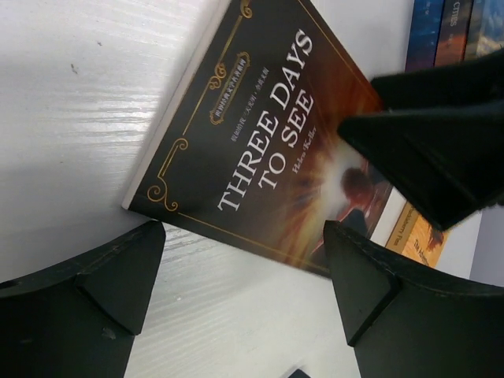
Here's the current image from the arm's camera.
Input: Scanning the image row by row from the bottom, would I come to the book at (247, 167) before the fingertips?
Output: No
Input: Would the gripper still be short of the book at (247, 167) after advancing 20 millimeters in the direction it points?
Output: Yes
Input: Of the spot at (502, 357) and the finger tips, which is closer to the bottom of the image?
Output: The spot at (502, 357)
